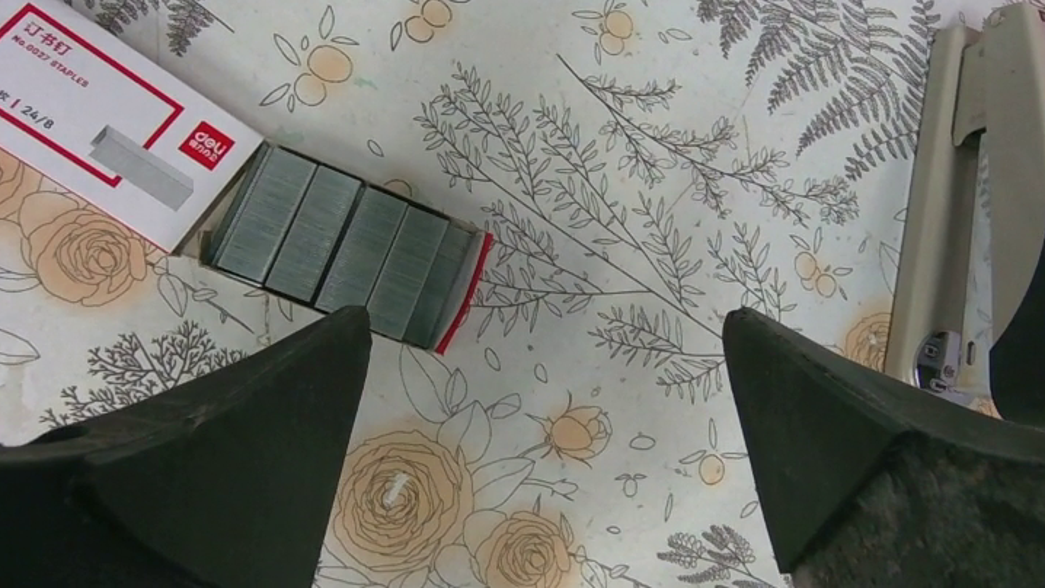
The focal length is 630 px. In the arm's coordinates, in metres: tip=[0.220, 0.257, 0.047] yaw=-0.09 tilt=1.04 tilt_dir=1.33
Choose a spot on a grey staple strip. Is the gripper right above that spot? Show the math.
Grey staple strip: pixel (300, 264)
Spot straight below the gripper: (513, 326)
Offset right in the picture ≈ -0.060 m
Offset up in the picture ≈ 0.017 m
Picture right, in the arm's axes = (cos(yaw), sin(yaw)) = (cos(-0.09), sin(-0.09)) = (0.996, -0.090)
Picture up, in the arm's axes = (-sin(yaw), cos(yaw)) = (0.090, 0.996)
Move = offset right × picture right + offset up × picture up = -0.060 × (0.996, -0.090) + 0.017 × (0.090, 0.996) = (-0.058, 0.022) m
Target = tip + move = (0.220, 0.257) + (-0.058, 0.022) = (0.162, 0.279) m
Length of the move = √((-0.058)² + 0.022²) = 0.062 m
Lined up (within 0.02 m)? 0.062 ≥ 0.02, so no
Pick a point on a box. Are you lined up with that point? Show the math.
Box: pixel (35, 77)
Spot straight below the gripper: (513, 326)
Offset right in the picture ≈ -0.122 m
Offset up in the picture ≈ 0.060 m
Picture right, in the arm's axes = (cos(yaw), sin(yaw)) = (cos(-0.09), sin(-0.09)) = (0.996, -0.090)
Picture up, in the arm's axes = (-sin(yaw), cos(yaw)) = (0.090, 0.996)
Move = offset right × picture right + offset up × picture up = -0.122 × (0.996, -0.090) + 0.060 × (0.090, 0.996) = (-0.116, 0.071) m
Target = tip + move = (0.220, 0.257) + (-0.116, 0.071) = (0.104, 0.328) m
Length of the move = √((-0.116)² + 0.071²) = 0.136 m
Lined up (within 0.02 m)? 0.136 ≥ 0.02, so no
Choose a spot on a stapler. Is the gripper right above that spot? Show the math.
Stapler: pixel (1003, 93)
Spot straight below the gripper: (513, 326)
Offset right in the picture ≈ 0.166 m
Offset up in the picture ≈ 0.077 m
Picture right, in the arm's axes = (cos(yaw), sin(yaw)) = (cos(-0.09), sin(-0.09)) = (0.996, -0.090)
Picture up, in the arm's axes = (-sin(yaw), cos(yaw)) = (0.090, 0.996)
Move = offset right × picture right + offset up × picture up = 0.166 × (0.996, -0.090) + 0.077 × (0.090, 0.996) = (0.172, 0.062) m
Target = tip + move = (0.220, 0.257) + (0.172, 0.062) = (0.392, 0.319) m
Length of the move = √(0.172² + 0.062²) = 0.183 m
Lined up (within 0.02 m)? 0.183 ≥ 0.02, so no
